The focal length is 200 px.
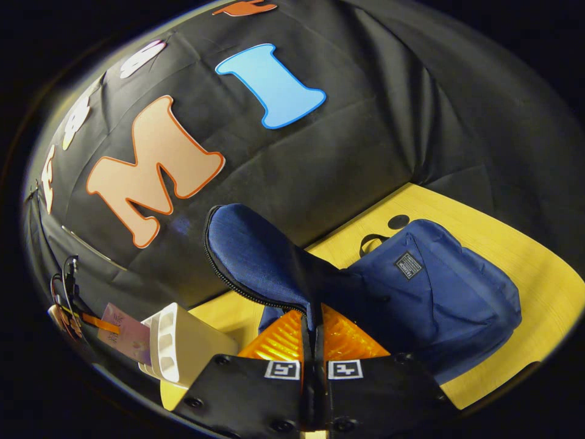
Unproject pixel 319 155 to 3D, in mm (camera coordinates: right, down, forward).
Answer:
(62, -180, 452)

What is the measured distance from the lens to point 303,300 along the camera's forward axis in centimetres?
11.5

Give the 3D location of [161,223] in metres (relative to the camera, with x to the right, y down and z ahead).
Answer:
(-0.356, 0.009, 0.442)

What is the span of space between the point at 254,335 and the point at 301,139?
0.557 m

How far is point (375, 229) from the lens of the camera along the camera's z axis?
0.485 m

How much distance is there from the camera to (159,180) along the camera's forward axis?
0.396 m

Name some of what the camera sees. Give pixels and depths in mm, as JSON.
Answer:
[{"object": "bookshelf", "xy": [178, 341], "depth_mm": 249}]

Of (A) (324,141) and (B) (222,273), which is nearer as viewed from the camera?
(B) (222,273)

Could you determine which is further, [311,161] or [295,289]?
[311,161]

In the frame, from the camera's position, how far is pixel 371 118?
415mm

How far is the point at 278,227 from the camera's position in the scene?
533 mm

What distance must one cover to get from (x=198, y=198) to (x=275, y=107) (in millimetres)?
307

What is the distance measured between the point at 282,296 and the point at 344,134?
0.453 metres

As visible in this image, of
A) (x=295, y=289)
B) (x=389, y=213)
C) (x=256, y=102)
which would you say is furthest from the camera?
(x=389, y=213)

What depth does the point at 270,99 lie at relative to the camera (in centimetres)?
37.5

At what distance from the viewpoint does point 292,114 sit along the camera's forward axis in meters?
0.398

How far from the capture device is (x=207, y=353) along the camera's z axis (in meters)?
0.288

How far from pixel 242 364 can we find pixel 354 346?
5.8 centimetres
